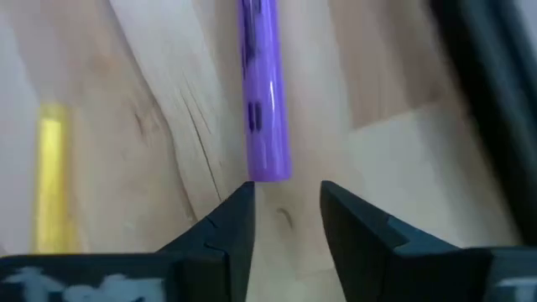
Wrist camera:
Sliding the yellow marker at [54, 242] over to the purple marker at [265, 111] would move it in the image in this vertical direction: up.
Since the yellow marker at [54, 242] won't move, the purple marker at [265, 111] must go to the left in the image to meet it.
